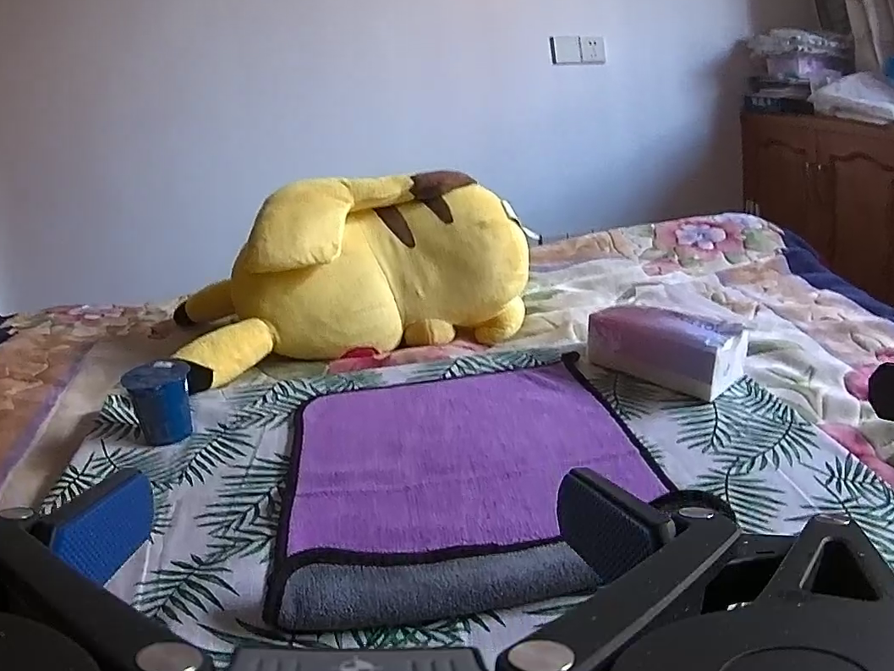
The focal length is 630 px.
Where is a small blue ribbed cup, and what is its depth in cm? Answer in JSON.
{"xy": [160, 403], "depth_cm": 53.9}
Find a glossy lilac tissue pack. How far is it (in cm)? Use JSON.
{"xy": [667, 348], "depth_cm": 53.7}
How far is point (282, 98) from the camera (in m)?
1.613
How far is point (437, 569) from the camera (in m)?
0.346
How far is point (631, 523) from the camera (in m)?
0.101
